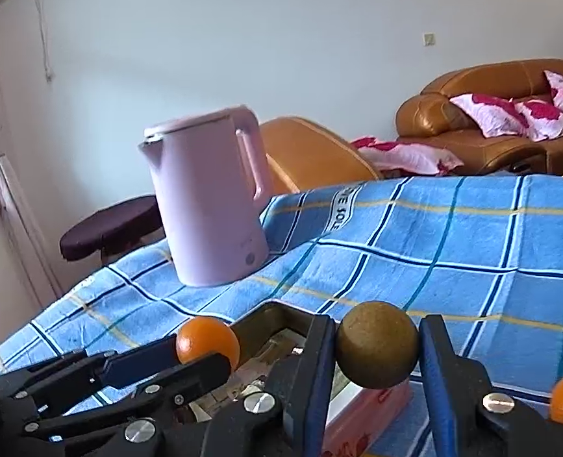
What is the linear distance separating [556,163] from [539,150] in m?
0.132

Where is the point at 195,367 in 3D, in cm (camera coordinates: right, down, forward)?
(-4.4, 6.7, 18.4)

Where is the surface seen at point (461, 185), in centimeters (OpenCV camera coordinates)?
(21.6, -5.3, 44.6)

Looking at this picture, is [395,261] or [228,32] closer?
[395,261]

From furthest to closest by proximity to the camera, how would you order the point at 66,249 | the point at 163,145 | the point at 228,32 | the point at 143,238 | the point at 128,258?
the point at 228,32, the point at 143,238, the point at 66,249, the point at 128,258, the point at 163,145

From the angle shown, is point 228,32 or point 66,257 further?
point 228,32

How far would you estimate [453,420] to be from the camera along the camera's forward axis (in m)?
0.068

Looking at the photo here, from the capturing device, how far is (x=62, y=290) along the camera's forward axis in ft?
6.774

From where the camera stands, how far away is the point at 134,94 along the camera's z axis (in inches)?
83.61

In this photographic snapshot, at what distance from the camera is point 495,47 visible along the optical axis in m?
2.560

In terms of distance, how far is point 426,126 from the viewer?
2259 mm

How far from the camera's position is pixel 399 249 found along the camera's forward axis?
0.434m

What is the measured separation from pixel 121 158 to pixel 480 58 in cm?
260.6

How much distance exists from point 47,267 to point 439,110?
2493mm

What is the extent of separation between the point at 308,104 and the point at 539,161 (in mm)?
1418

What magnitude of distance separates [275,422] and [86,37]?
2.494 meters

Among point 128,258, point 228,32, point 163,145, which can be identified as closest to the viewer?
point 163,145

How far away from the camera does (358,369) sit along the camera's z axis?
106 millimetres

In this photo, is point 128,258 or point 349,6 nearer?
point 128,258

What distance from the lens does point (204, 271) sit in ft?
1.688

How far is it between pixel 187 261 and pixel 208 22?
2.049 metres

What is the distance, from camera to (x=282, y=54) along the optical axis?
7.447 ft

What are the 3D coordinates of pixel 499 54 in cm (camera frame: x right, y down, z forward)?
(165.4, -139.7, 258.0)
